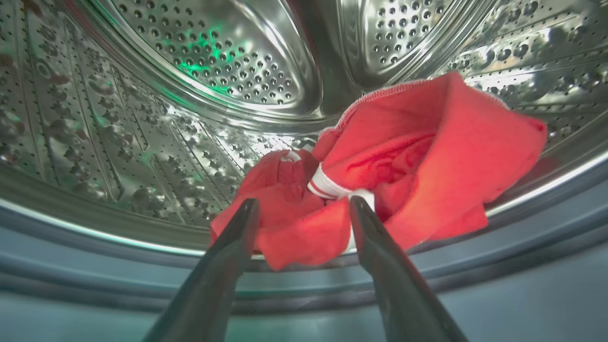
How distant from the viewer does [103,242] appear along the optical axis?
12.8cm

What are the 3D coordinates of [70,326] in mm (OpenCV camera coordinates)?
(-102, 70, 93)

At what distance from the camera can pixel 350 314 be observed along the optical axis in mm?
125

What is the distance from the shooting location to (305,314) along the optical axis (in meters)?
0.127

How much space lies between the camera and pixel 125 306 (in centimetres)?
11.3

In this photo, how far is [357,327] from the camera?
0.395 ft

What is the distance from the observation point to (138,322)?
11.0 cm

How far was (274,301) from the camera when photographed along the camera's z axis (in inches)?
5.17

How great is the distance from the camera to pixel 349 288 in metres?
0.134

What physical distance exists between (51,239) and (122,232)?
0.034 meters

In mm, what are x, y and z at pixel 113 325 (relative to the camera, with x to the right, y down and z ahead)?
(-90, 75, 103)
